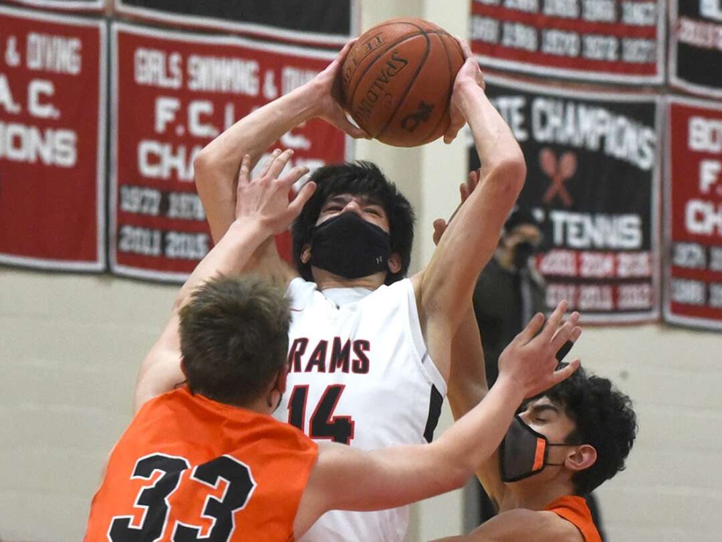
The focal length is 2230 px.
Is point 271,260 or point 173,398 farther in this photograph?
point 271,260

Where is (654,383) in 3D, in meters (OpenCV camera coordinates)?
(1.71, 0.65, 13.05)

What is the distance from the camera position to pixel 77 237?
11915mm

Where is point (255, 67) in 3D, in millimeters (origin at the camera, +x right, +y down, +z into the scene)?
(-584, -1125, 12370)

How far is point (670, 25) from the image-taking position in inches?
532

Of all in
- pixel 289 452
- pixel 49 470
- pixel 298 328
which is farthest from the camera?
pixel 49 470

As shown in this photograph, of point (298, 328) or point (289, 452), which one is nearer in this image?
point (289, 452)

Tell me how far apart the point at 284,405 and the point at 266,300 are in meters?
1.09

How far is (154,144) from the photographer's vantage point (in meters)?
12.1

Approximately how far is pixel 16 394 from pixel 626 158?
3.95 metres

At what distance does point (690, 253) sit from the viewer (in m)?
13.4

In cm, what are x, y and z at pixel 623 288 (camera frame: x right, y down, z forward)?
(154, 10, 1312)

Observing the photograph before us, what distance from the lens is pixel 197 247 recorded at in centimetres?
1206

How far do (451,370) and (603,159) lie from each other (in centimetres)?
666

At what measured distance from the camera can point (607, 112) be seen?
43.5ft

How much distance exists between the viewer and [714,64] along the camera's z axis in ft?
44.7

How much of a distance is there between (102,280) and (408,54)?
19.4ft

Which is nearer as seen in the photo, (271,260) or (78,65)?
(271,260)

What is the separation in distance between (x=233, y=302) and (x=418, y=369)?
1.20 m

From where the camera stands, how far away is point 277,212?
5.86m

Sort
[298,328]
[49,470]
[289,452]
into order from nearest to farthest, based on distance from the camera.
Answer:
[289,452], [298,328], [49,470]

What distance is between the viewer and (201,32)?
12278mm

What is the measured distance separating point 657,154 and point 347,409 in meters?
8.00
